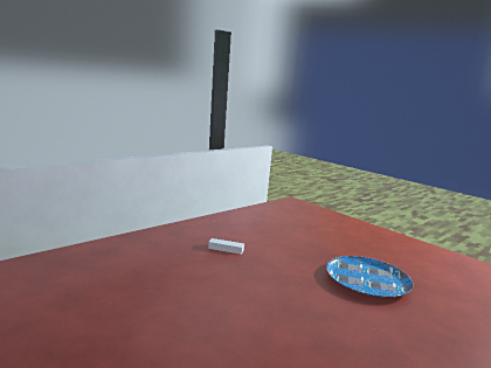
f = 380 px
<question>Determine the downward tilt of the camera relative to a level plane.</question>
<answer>15°</answer>
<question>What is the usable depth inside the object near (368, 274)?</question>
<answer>1 centimetre</answer>
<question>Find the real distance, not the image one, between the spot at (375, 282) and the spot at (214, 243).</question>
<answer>30 centimetres</answer>
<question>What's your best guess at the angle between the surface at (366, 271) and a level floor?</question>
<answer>0°</answer>
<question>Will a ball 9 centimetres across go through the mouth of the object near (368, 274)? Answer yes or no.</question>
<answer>yes</answer>
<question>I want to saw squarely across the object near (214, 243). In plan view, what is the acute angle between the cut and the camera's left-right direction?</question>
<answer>79°</answer>
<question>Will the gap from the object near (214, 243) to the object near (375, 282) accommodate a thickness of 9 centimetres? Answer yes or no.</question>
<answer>yes</answer>
